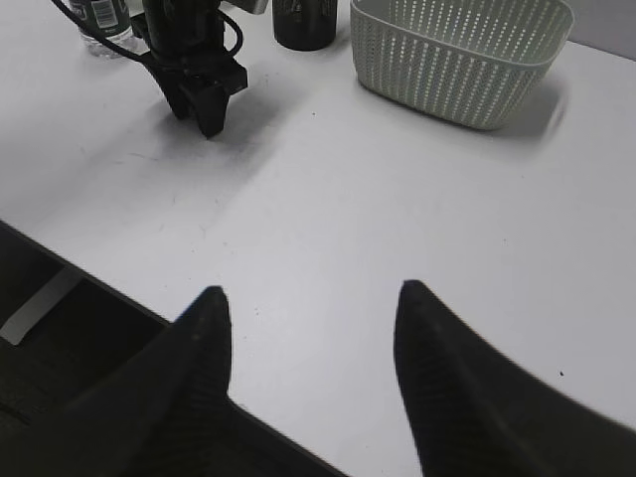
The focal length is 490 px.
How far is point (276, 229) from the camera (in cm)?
41.4
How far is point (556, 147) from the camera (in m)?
0.483
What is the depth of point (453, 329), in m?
0.094
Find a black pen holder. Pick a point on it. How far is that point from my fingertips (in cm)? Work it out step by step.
Where the fingertips would meet: at (315, 322), depth: about 12.1 cm
Black pen holder: at (303, 24), depth: about 56.2 cm
Forward = object depth - fingertip depth = 56.2 - 12.1 = 44.1 cm
Right of the fingertips: about -1.8 cm
Down from the fingertips: about -25.0 cm
Straight-line distance = sqrt(forward^2 + right^2 + down^2) = sqrt(44.1^2 + (-1.8)^2 + (-25.0)^2) = 50.7 cm
